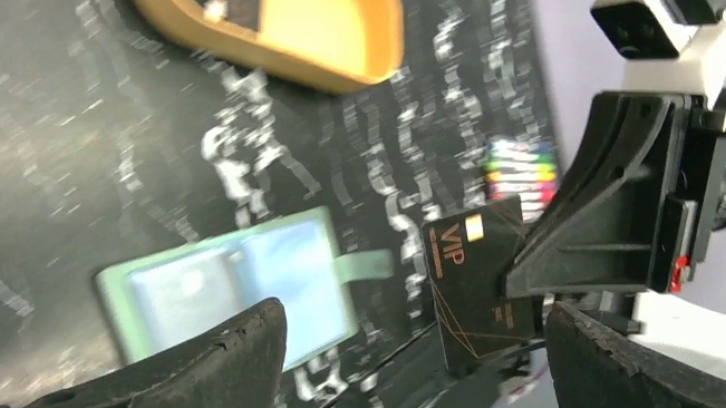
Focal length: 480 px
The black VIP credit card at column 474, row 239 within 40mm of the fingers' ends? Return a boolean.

False

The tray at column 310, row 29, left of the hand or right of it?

left

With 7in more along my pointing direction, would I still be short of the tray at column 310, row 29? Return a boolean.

True

